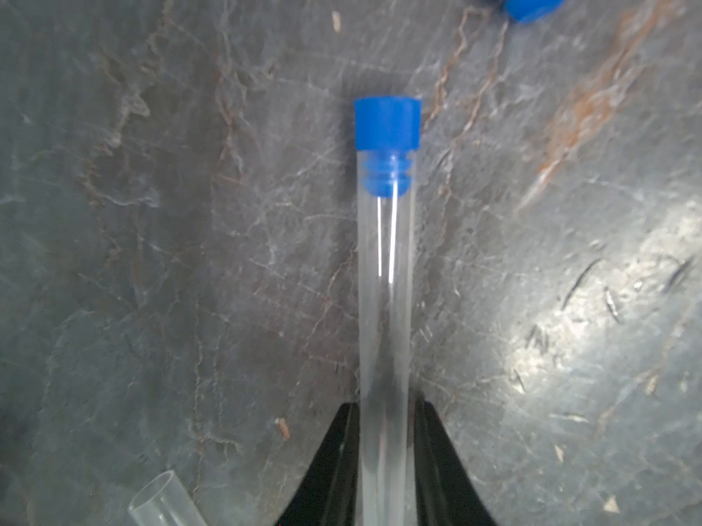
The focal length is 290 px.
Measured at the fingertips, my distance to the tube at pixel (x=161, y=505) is 4 in.
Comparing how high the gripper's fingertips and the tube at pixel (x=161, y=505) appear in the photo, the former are higher.
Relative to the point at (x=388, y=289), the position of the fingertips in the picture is lower.
